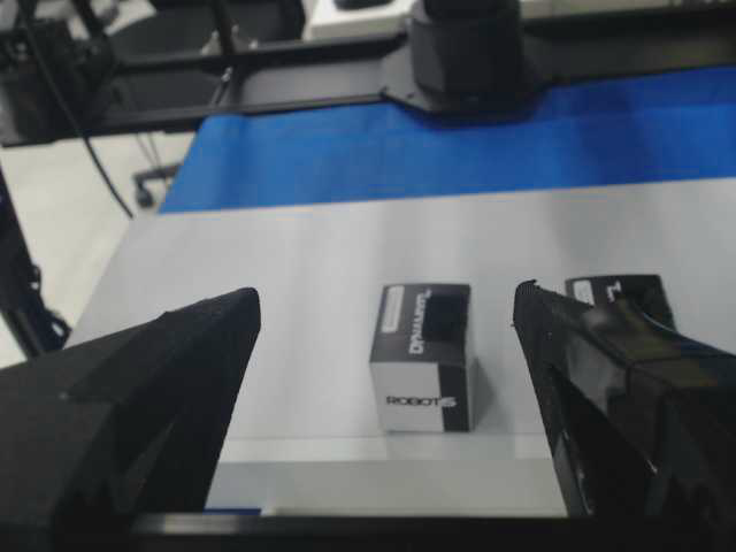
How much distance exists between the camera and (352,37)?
3.211 feet

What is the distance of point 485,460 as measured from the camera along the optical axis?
1.241ft

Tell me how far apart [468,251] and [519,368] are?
0.114m

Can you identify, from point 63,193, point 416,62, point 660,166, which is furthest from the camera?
point 63,193

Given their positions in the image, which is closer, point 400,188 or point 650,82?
point 400,188

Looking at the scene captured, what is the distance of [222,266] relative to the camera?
1.766 ft

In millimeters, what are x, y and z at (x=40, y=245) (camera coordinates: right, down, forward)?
(-877, -112, 2028)

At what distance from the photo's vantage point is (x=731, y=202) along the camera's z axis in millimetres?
512

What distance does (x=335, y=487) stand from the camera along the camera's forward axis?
40.7 centimetres

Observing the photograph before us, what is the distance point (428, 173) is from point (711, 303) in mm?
341

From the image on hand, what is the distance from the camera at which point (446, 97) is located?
2.663 ft

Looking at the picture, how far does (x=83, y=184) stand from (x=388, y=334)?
2.082 metres

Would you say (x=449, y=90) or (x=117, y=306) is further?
(x=449, y=90)

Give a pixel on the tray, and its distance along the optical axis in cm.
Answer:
(385,293), 40.3 cm

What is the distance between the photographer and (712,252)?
0.476m

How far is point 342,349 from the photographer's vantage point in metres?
0.456

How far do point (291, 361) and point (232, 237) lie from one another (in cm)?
14.7

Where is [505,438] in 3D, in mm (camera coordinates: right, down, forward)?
(73, 79, 386)
